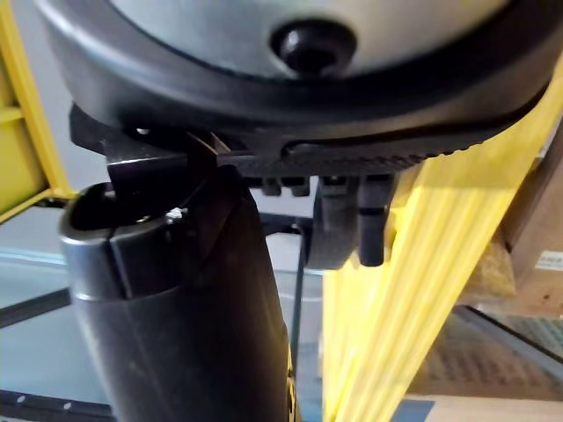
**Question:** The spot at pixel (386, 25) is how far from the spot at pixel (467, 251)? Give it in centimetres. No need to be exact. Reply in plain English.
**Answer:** It's about 13 centimeters.

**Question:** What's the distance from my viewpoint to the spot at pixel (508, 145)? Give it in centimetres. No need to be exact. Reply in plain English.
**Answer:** I'd say 10 centimeters.

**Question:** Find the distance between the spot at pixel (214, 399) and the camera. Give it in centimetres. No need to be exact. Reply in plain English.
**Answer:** About 6 centimeters.

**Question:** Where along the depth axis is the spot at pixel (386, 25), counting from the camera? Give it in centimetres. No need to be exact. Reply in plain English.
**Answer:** The camera is 4 centimeters from the spot at pixel (386, 25).

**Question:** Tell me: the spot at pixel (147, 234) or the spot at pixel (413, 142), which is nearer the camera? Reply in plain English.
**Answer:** The spot at pixel (147, 234) is nearer the lens.

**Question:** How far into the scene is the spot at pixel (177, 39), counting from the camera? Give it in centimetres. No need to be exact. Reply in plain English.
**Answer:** Close to 5 centimeters.

